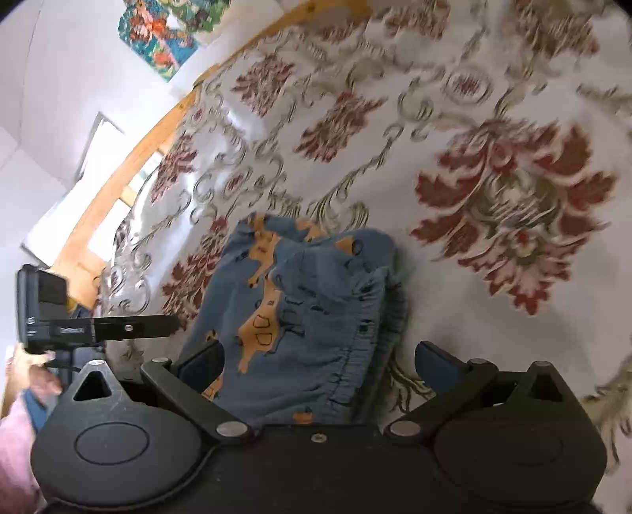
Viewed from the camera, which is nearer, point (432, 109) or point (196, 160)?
point (432, 109)

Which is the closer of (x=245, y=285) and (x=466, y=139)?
(x=466, y=139)

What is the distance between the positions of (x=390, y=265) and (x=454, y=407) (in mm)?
149

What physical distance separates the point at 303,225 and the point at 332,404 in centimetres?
18.0

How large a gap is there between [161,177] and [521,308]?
64.0 cm

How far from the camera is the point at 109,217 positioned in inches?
22.03

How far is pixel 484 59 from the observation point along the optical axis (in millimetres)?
252

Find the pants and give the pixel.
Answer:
(308, 308)

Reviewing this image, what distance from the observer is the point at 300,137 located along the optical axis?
458 mm

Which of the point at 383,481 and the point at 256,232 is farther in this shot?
the point at 256,232

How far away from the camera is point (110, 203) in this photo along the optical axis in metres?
0.559

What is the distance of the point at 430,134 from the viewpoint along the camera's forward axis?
262mm

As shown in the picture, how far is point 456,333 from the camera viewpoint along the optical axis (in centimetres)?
15.3

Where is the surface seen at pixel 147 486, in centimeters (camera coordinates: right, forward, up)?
(-3.1, 3.5, -3.8)

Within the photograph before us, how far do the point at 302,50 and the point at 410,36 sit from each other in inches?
10.96

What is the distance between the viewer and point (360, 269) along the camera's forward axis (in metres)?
0.192

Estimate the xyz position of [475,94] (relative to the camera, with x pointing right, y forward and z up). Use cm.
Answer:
(16.7, 24.5, 19.3)

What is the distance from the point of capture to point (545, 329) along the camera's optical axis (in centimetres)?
11.8
